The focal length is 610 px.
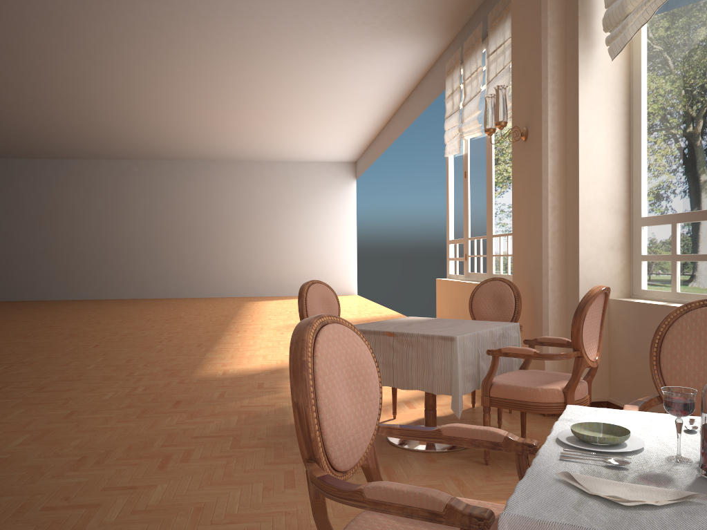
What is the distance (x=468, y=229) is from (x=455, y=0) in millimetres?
2608

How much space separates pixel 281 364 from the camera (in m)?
6.27

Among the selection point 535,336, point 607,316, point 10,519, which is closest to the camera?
point 10,519

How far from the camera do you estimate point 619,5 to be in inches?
145

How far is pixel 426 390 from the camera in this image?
318cm

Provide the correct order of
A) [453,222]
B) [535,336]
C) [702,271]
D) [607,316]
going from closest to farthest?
[702,271] → [607,316] → [535,336] → [453,222]

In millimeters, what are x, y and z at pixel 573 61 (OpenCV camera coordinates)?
(1426, -1318, 3991)

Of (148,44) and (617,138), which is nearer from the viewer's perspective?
(617,138)

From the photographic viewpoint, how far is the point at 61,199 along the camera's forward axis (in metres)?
17.4

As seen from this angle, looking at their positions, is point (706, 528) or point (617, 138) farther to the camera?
point (617, 138)

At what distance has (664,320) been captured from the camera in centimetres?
199

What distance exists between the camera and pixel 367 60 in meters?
9.07

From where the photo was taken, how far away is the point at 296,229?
59.8 feet

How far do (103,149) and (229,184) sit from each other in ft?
11.6

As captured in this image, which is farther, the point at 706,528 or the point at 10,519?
the point at 10,519

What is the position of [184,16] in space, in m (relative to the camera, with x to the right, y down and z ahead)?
(-2.03, -2.98, 7.37)

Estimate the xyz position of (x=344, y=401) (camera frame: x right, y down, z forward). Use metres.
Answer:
(-0.02, 0.33, 1.48)

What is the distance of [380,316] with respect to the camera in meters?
11.5

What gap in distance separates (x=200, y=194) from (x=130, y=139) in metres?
3.38

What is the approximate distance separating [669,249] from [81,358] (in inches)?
235

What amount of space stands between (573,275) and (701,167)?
39.9 inches

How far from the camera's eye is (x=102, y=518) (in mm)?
2540

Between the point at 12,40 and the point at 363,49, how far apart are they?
4.67 m
